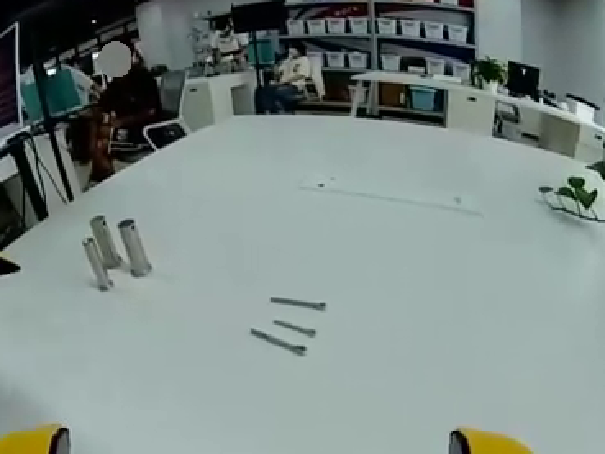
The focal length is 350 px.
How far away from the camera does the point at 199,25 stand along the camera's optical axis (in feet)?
16.219

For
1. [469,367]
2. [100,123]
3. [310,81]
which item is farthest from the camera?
[310,81]

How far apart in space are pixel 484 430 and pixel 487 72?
10.599 feet

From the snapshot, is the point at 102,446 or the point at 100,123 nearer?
the point at 102,446

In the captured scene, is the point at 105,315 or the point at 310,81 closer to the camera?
the point at 105,315

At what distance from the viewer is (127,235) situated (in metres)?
0.336

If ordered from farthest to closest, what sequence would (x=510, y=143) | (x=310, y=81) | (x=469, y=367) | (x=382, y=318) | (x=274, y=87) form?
(x=310, y=81) → (x=274, y=87) → (x=510, y=143) → (x=382, y=318) → (x=469, y=367)

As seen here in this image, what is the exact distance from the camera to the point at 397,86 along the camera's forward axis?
4538 millimetres

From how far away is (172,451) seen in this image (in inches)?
7.19

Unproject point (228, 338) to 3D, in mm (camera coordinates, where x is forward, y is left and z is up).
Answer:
(278, 61, -94)

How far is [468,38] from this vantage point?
3899 mm

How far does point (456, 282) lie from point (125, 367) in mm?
330

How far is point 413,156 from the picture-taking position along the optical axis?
705mm

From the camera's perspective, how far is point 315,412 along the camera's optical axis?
0.216 metres

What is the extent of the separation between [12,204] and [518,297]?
2620 mm

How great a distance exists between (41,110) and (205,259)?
5.828ft

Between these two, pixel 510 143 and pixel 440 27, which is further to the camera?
pixel 440 27

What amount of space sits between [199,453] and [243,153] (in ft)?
2.124

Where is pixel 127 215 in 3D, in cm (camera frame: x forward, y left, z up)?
(50.5, 27.6, 2.5)

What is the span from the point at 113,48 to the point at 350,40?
12.219 feet

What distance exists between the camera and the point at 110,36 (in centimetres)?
485.1

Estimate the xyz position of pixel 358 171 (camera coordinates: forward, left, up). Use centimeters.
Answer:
(62.5, -10.3, 10.2)

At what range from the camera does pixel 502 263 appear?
371 mm
